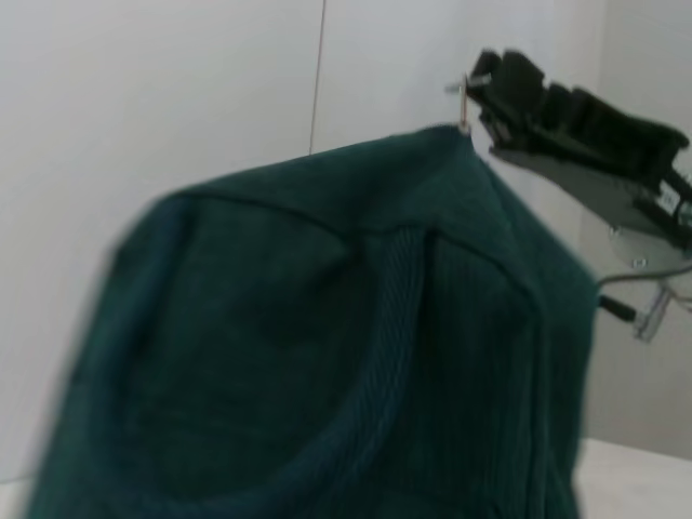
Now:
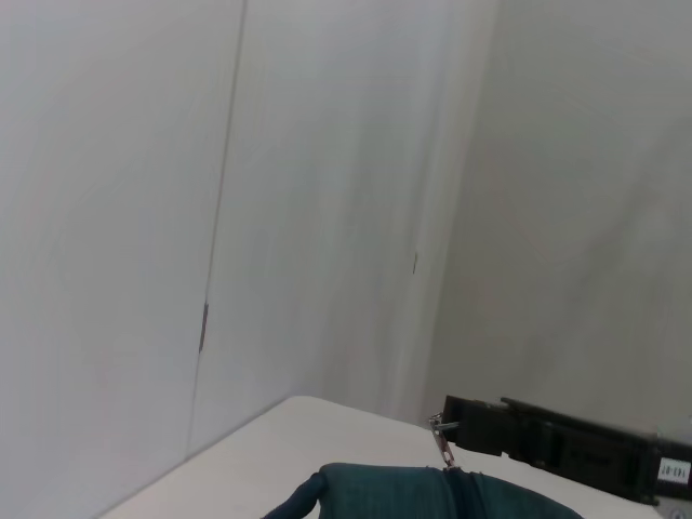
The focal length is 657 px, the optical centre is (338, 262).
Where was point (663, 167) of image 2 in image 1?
out of view
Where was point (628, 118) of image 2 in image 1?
out of view
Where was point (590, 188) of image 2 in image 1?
out of view
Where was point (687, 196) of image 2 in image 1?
out of view
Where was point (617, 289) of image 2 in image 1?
out of view
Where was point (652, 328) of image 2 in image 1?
out of view
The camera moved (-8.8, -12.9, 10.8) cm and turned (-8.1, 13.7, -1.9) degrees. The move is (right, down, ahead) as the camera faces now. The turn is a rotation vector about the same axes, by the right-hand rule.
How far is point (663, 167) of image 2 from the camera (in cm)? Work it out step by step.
Match in image 1: out of view, so can't triangulate
Estimated depth: about 142.0 cm
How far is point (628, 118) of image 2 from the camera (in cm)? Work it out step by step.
Match in image 1: out of view, so can't triangulate
Estimated depth: about 143.7 cm
